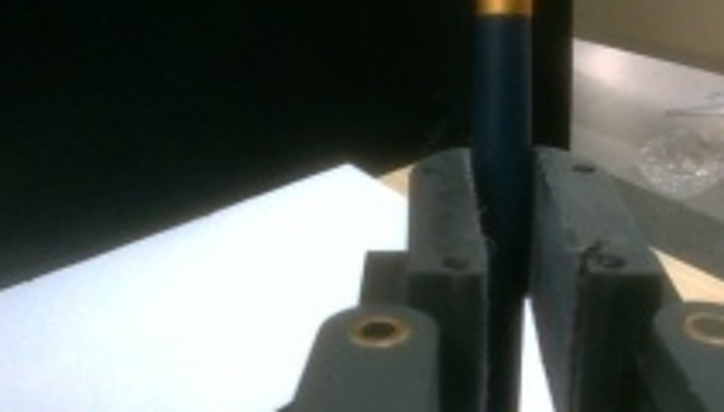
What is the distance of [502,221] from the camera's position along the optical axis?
0.303 ft

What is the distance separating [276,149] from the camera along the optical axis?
1.946 ft

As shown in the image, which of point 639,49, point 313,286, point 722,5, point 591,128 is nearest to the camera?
point 313,286

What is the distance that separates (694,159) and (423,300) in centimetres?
218.9

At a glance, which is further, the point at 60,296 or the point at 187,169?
the point at 187,169

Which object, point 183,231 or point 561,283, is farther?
point 183,231

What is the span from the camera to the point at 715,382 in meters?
0.060

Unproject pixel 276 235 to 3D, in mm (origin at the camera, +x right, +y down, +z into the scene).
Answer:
(-57, 19, 524)

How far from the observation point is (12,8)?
0.459 metres

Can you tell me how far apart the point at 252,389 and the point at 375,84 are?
0.314 m

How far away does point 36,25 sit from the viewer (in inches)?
18.44

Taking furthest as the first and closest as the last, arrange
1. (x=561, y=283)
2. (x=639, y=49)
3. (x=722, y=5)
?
(x=639, y=49)
(x=722, y=5)
(x=561, y=283)

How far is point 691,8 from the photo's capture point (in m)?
1.611

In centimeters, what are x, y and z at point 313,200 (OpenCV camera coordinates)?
(-3.4, -0.4, 56.1)

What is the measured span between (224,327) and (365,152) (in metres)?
0.248

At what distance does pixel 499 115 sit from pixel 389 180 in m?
0.519

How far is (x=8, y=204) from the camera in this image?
496 mm

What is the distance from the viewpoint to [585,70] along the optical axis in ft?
9.085

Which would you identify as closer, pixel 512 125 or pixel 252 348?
pixel 512 125

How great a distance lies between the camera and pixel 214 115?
21.88 inches

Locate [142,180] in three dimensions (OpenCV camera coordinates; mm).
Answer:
(-152, -19, 540)

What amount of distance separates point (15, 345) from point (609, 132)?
209.8cm

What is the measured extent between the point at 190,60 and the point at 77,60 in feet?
0.247
